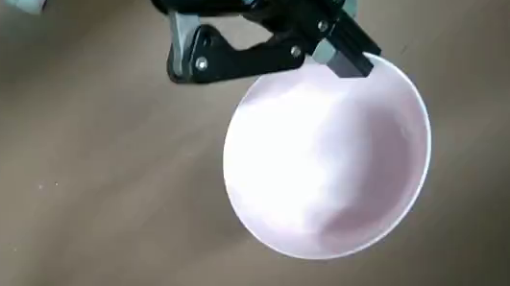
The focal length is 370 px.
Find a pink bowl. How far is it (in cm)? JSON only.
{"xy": [326, 157], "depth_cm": 27.1}
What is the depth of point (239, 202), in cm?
25.8
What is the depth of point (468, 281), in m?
0.335
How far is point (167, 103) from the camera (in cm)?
48.4
